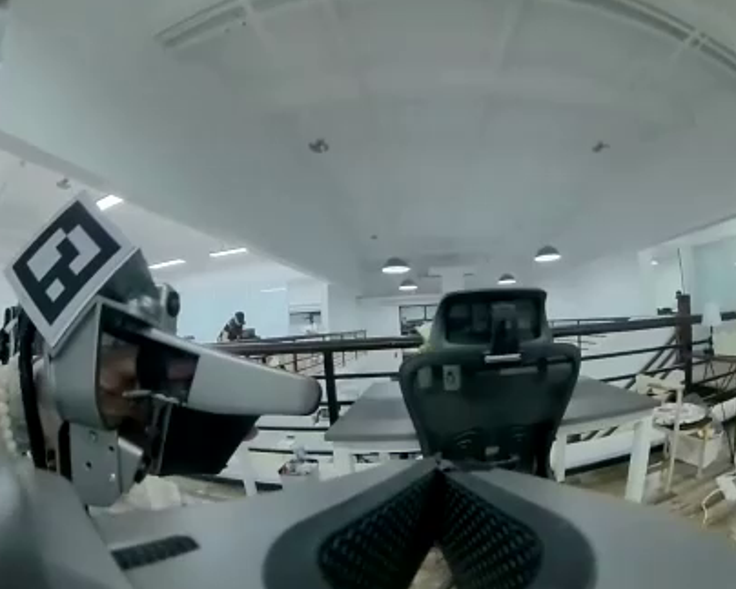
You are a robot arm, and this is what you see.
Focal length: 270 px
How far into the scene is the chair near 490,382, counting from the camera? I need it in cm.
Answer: Approximately 63.9 centimeters.
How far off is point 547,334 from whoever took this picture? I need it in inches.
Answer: Approximately 24.6 inches.
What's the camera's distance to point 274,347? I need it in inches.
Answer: Approximately 68.7 inches.
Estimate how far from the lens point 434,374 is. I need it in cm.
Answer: Approximately 65.5 centimeters.
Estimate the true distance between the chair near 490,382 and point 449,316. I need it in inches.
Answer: Approximately 8.2 inches.
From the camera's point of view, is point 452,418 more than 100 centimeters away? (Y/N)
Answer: N.
